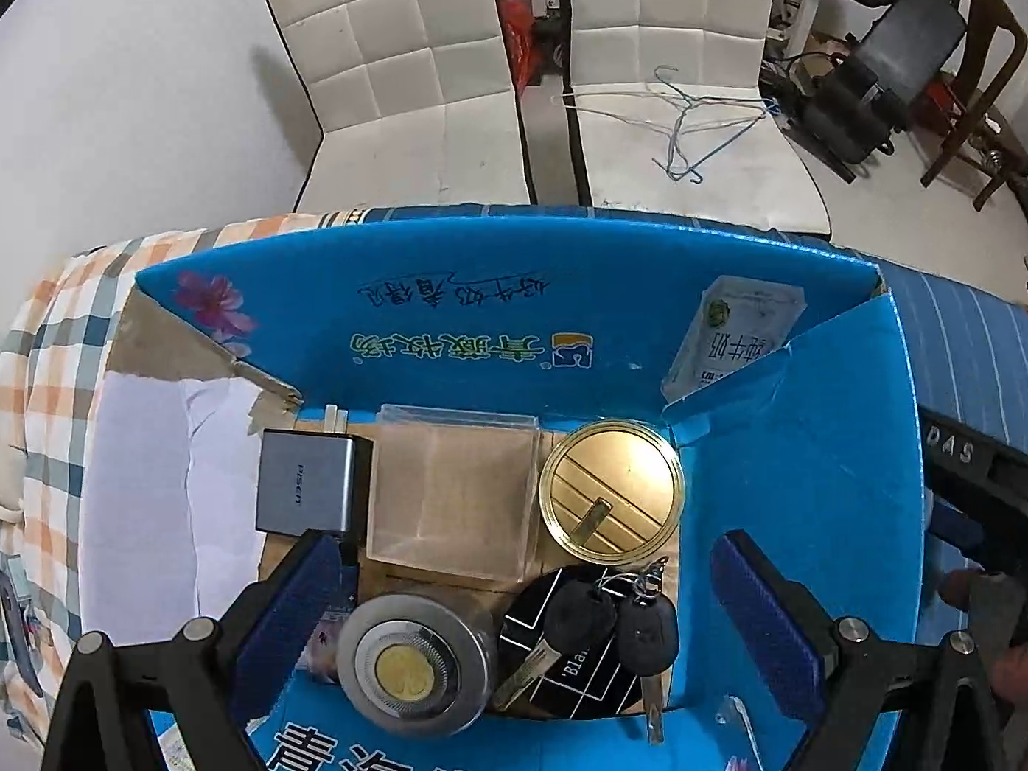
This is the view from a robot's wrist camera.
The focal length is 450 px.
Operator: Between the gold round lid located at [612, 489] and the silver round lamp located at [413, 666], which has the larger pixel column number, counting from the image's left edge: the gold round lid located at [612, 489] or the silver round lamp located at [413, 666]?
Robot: The gold round lid.
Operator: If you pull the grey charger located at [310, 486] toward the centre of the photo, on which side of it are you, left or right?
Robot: Right.
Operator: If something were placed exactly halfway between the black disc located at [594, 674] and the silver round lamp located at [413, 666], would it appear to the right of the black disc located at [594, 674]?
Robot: No.
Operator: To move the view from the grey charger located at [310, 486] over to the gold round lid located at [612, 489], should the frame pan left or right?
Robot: Right.
